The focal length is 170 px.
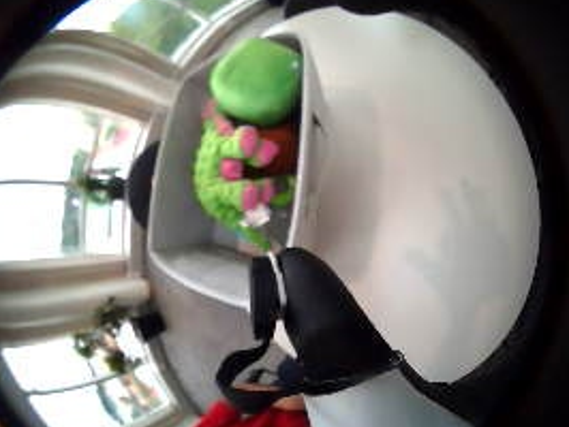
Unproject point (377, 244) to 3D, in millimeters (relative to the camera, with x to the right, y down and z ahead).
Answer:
(149, 47, 254)

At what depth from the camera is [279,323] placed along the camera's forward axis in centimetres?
30.4

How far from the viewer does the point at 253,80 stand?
154 millimetres

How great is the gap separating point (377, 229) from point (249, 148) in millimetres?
224

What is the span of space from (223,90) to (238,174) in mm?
109

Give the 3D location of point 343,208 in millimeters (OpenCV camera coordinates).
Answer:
(96, -9, 276)

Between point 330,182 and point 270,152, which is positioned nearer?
point 270,152

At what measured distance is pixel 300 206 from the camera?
14.9 cm

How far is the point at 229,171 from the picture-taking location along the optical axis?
203 millimetres

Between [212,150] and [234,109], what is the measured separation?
5.9cm

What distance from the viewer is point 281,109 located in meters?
0.18

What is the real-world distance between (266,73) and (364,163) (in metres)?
0.20

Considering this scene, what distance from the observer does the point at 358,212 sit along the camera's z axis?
0.27 metres

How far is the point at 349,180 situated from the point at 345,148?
5.6cm

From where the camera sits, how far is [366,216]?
0.26 metres

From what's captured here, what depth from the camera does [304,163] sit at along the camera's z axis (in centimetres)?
14.6

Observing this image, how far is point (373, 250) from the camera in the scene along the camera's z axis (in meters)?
0.26

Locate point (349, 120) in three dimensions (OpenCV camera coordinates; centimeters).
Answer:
(12.5, -16.1, 27.5)

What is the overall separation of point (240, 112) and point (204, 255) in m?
0.23
